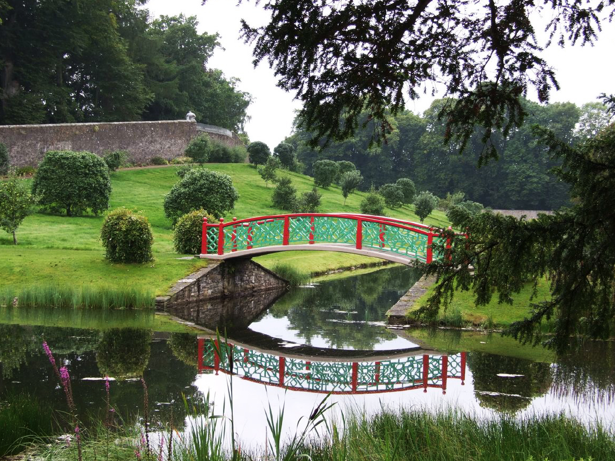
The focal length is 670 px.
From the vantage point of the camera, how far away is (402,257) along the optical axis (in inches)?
588

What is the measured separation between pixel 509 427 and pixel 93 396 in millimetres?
4672

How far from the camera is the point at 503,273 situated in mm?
5625

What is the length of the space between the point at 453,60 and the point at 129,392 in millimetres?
5321

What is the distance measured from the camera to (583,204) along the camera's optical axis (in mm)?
5277

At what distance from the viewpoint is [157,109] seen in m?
46.9

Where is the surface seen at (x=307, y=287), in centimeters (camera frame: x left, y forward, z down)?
(-1, 1996, 170)

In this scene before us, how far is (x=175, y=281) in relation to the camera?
52.1 feet

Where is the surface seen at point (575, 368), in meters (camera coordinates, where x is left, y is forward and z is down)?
(-3.93, 9.81, 2.02)

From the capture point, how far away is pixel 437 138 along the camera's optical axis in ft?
198

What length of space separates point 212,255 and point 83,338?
20.2ft

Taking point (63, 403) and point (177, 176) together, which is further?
point (177, 176)

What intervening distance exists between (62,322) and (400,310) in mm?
6758

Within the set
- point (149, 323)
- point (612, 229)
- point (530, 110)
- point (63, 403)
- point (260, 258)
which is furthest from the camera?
point (530, 110)

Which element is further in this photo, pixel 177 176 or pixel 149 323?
pixel 177 176

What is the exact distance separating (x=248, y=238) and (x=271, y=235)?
1.96 feet

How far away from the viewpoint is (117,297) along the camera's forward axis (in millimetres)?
14668

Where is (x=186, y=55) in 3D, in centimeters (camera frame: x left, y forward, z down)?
(899, 5049, -1302)

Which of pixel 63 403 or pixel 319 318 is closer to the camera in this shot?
pixel 63 403

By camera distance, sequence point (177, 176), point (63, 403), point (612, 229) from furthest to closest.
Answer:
point (177, 176)
point (63, 403)
point (612, 229)

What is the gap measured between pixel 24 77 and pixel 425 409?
35173 millimetres

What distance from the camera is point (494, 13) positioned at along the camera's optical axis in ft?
17.4

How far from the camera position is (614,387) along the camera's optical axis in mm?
8606
